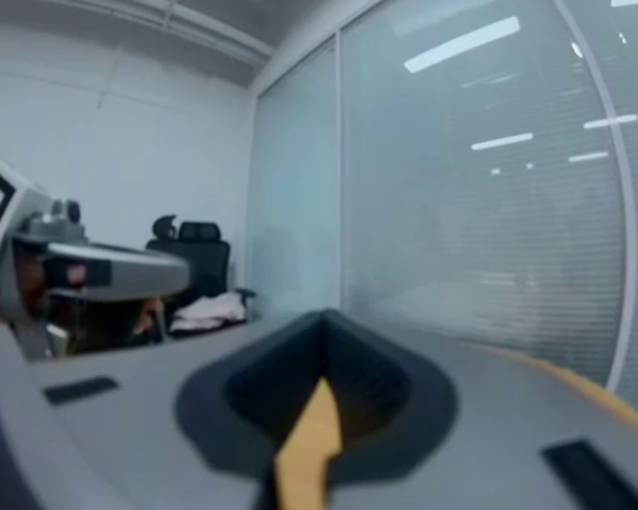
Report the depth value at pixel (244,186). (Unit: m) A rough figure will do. about 1.96 m
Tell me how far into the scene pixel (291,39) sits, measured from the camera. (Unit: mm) about 1374 mm
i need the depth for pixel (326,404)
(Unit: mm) about 472 mm
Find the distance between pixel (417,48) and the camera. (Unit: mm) about 700 mm
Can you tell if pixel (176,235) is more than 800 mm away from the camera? yes
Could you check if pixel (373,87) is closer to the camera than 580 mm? no
